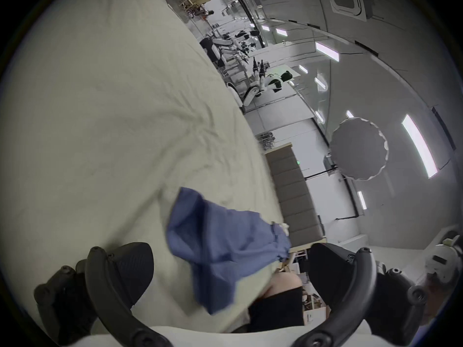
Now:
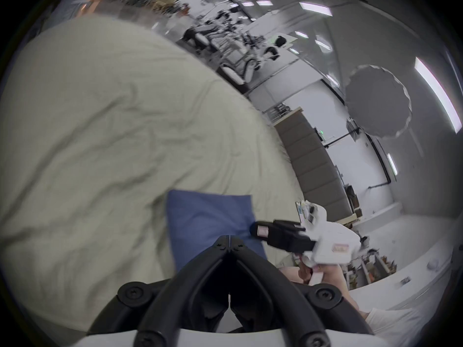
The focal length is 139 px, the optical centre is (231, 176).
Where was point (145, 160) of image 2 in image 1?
[226, 178]
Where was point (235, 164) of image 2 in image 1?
[256, 188]
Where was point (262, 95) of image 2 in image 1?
[254, 120]
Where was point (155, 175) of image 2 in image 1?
[232, 192]
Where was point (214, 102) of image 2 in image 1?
[239, 130]
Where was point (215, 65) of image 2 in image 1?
hidden
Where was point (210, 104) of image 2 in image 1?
[238, 131]
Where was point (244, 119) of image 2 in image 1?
[253, 148]
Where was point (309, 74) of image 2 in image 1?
[302, 111]
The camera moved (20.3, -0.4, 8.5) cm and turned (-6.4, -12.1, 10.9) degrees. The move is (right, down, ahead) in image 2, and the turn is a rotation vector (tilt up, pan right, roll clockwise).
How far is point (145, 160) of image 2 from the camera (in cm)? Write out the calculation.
Match in image 1: (226, 178)
Lens distortion: too large to triangulate
Depth: about 21.6 cm
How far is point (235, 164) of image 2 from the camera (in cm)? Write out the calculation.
Match in image 1: (256, 188)
Lens distortion: small
Without the rotation = (256, 188) rotated by (6.4, 12.1, -10.9) degrees = (288, 165)
Parallax in x = 288 - 235 = 53 px
Pixels from centre = 288 - 231 = 57 px
Depth = (focal length * move right - pixels from centre * move ahead) / parallax = (139 * 20.3 - 57 * 8.5) / 53 = (2821.7 - 484.5) / 53 = 2337.2 / 53 = 44.1 cm
